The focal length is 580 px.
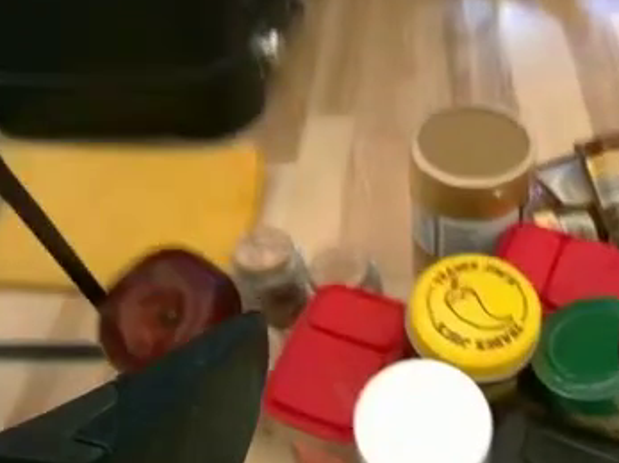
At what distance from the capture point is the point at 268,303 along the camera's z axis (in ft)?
1.007

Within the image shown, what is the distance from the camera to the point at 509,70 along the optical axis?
18.47 inches

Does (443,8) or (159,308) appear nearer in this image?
(159,308)

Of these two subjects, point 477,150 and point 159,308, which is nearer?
point 477,150

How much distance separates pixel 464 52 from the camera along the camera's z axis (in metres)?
0.495

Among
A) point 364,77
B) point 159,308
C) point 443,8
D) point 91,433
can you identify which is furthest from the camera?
point 443,8

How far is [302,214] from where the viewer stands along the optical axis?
1.307 feet

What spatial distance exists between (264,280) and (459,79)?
27.2 cm

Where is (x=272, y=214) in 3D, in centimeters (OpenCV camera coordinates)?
(-2.4, -1.2, 40.3)

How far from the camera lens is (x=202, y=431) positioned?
0.266 ft

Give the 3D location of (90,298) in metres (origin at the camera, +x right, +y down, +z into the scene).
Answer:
(-0.106, 0.033, 0.294)

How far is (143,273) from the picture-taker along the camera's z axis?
291 mm

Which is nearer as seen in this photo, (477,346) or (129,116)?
(477,346)

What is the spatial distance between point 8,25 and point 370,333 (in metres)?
0.339

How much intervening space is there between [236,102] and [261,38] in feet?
0.191

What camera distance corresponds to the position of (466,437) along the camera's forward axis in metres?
0.186

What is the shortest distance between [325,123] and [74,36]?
0.603ft

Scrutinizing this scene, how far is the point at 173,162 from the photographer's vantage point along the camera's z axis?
435mm

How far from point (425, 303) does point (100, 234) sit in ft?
0.874

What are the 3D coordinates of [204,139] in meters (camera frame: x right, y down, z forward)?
(-0.080, -0.071, 0.463)

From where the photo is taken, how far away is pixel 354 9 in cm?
56.5

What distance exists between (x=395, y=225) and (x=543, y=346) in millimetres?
185

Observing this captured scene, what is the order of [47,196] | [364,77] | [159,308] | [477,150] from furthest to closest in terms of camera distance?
[364,77], [47,196], [159,308], [477,150]
